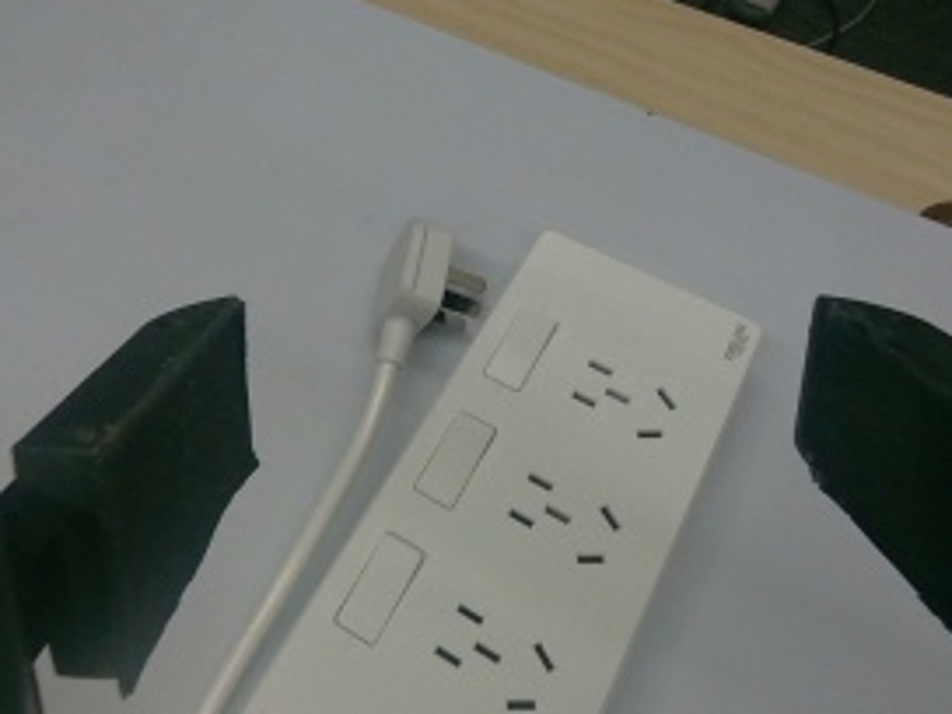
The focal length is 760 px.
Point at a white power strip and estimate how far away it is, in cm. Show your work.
Pixel: (537, 495)
Edges: (400, 460), (647, 604)
Size in pixels = sqrt((647 - 400)^2 + (604 - 460)^2) = 286 px
Physical size: about 8.4 cm
Distance = focal length * physical size / size in pixels = 760 * 8.4 / 286 = 22.3 cm
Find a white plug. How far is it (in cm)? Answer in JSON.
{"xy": [425, 285], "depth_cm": 26.0}
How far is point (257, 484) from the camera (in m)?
0.26
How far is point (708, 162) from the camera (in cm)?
32.3
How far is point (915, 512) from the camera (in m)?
0.08
